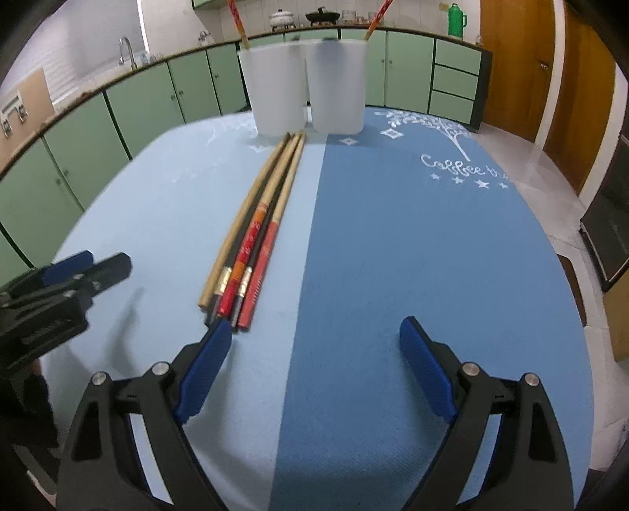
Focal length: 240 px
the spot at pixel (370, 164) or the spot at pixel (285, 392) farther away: the spot at pixel (370, 164)
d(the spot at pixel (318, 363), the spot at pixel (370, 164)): 18.7cm
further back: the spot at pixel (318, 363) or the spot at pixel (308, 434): the spot at pixel (318, 363)
